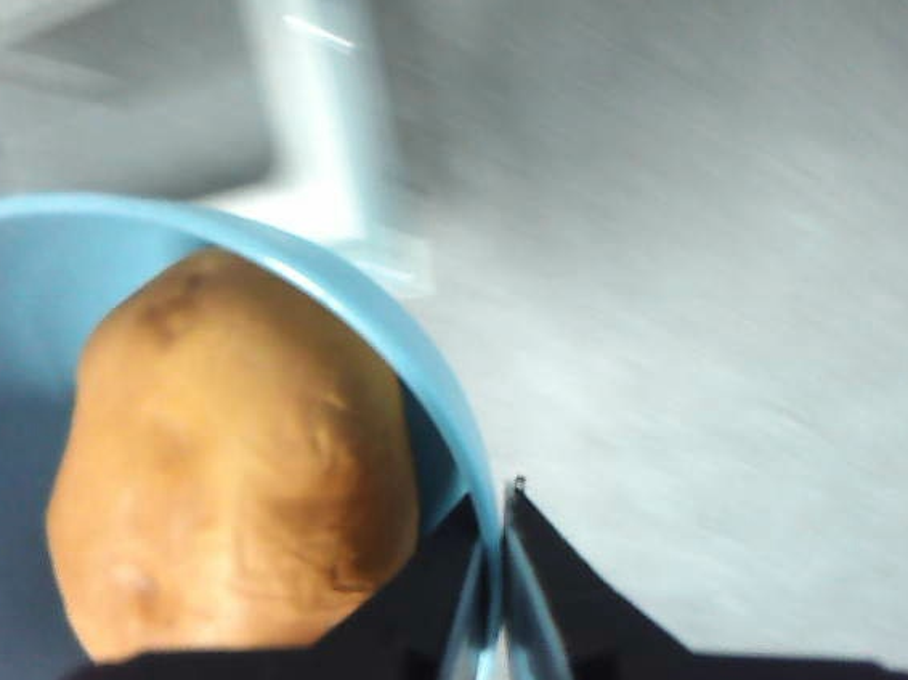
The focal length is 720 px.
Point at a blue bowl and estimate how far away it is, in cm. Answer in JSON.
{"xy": [64, 255], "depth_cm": 14.0}
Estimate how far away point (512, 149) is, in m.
0.280
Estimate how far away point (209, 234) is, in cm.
11.0
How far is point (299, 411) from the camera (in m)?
0.119
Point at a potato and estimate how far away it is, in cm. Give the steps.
Location: (233, 504)
Edges: (61, 462), (406, 434)
Span in the image = √((406 − 61)² + (462 − 434)²) = 346 px
Real span ≈ 5.9 cm
Distance = focal length × real span ÷ span in the image = 720 × 5.9 ÷ 346 = 12.3 cm
